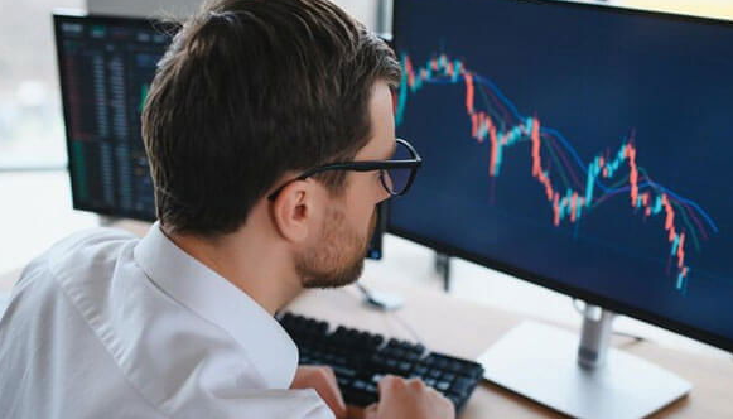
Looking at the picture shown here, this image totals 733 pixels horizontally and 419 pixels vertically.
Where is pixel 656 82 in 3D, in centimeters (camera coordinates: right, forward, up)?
(37, 106, 16)

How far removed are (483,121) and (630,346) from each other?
1.50ft

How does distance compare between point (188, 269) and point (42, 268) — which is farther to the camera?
point (42, 268)

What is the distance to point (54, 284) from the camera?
965 mm

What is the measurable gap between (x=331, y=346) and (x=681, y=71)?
0.64 meters

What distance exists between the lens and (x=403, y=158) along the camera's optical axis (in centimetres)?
111

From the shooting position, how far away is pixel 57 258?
3.38 feet

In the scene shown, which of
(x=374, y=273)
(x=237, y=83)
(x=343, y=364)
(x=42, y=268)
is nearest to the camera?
(x=237, y=83)

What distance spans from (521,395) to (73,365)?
25.6 inches

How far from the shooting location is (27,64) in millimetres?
4293

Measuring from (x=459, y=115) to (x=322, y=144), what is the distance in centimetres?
46

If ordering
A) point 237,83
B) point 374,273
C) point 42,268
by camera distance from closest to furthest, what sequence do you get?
point 237,83 → point 42,268 → point 374,273

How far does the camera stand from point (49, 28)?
4.34 m

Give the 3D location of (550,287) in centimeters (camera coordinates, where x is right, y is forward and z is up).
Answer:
(27, 125, -12)

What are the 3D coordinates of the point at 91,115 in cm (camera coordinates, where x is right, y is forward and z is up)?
(-49, 154, 17)

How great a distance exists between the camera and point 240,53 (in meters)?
0.84

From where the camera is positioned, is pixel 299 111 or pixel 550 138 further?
pixel 550 138

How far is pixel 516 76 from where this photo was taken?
3.95 ft

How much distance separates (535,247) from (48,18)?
368cm

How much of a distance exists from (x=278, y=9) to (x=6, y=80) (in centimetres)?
381

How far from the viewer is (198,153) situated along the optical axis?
2.81 ft

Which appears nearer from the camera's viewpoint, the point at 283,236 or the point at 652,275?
the point at 283,236

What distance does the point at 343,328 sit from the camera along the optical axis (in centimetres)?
133
